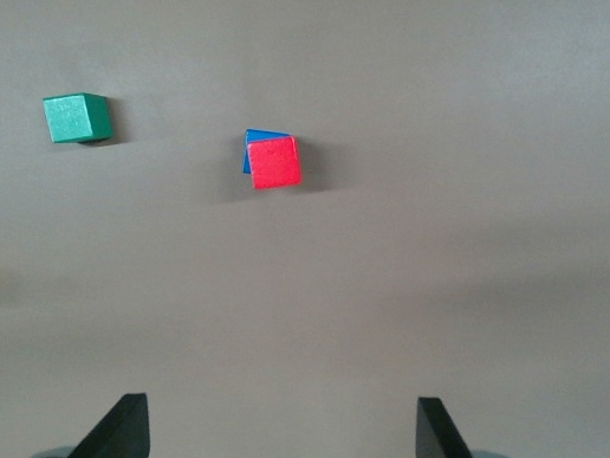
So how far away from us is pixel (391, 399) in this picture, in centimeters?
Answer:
63.3 centimeters
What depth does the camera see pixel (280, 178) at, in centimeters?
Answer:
47.5 centimeters
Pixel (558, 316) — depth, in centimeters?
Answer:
60.2 centimeters
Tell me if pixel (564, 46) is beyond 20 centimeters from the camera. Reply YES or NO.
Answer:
YES
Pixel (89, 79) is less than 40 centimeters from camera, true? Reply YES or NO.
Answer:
NO
